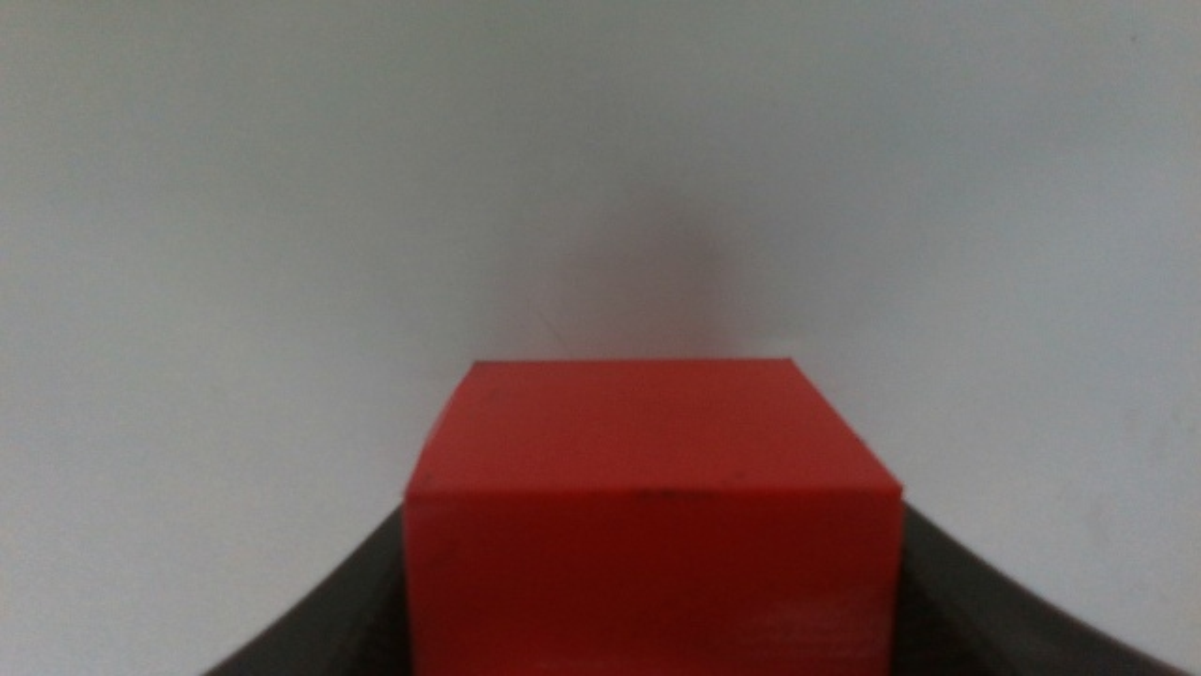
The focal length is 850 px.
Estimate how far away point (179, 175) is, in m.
0.134
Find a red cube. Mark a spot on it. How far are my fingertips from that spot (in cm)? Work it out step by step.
Where the fingertips would meet: at (636, 546), depth ≈ 11.9 cm
Red cube: at (652, 500), depth ≈ 8.7 cm
Ahead = object depth - fingertip depth = 8.7 - 11.9 = -3.2 cm
Right of the fingertips ≈ 0.1 cm
Down from the fingertips ≈ -1.2 cm
Distance = sqrt(ahead^2 + right^2 + down^2) = sqrt((-3.2)^2 + 0.1^2 + (-1.2)^2) = 3.4 cm
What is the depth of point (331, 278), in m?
0.139
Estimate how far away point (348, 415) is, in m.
0.144
